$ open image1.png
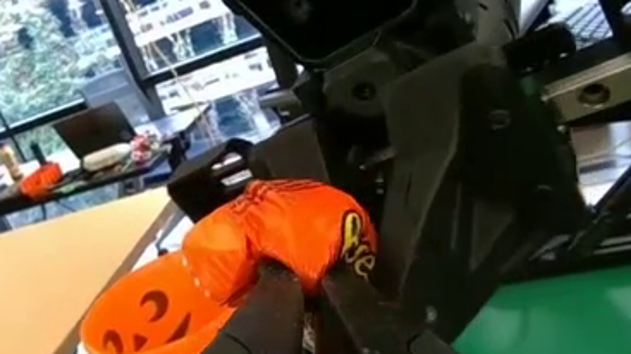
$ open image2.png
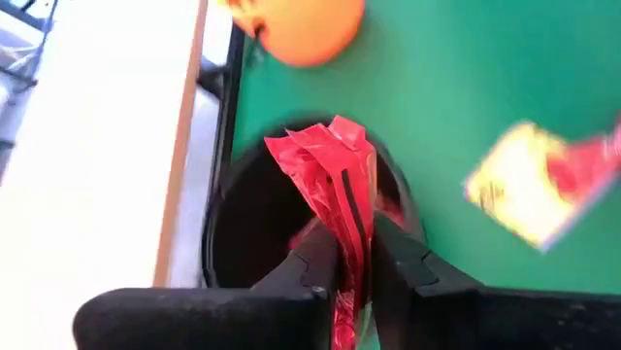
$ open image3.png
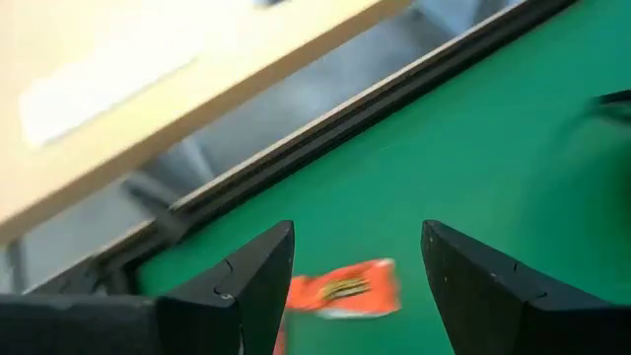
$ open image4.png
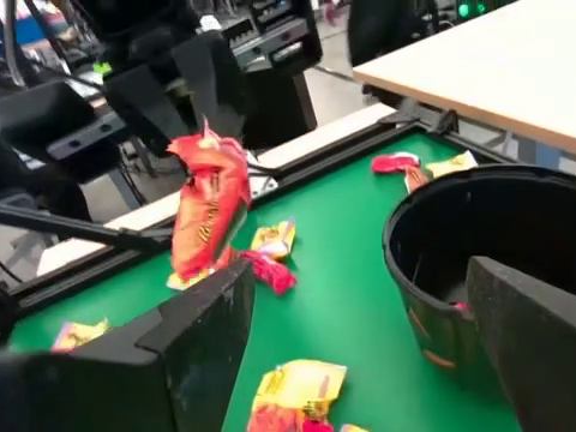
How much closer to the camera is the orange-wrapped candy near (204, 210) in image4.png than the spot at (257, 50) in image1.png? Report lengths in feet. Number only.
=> 10.3
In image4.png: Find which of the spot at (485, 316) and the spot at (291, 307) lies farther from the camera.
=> spot at (291, 307)
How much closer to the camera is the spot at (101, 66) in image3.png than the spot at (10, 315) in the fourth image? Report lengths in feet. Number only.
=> 0.9
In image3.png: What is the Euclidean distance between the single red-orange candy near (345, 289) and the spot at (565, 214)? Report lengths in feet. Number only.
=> 0.6
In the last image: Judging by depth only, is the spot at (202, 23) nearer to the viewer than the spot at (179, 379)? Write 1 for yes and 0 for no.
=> 0
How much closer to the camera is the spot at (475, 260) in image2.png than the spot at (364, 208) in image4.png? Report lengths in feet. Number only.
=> 1.0
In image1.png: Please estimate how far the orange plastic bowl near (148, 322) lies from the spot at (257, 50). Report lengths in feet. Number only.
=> 9.5
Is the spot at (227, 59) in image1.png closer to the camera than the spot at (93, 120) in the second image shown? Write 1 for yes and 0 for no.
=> 0
